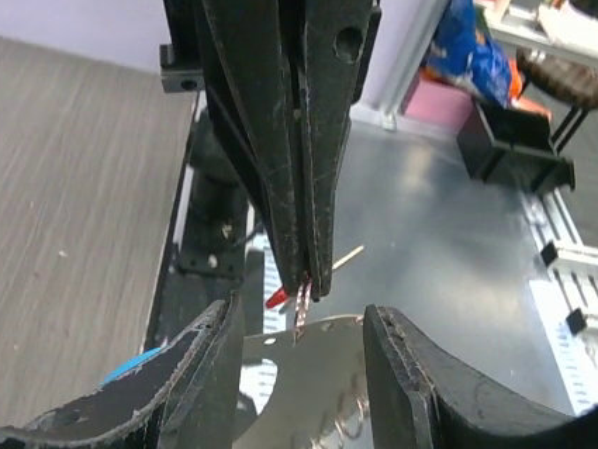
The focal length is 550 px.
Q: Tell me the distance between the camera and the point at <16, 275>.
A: 53.4 centimeters.
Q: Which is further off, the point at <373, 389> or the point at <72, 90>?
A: The point at <72, 90>.
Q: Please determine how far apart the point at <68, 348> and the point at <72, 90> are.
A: 38.6 centimeters.
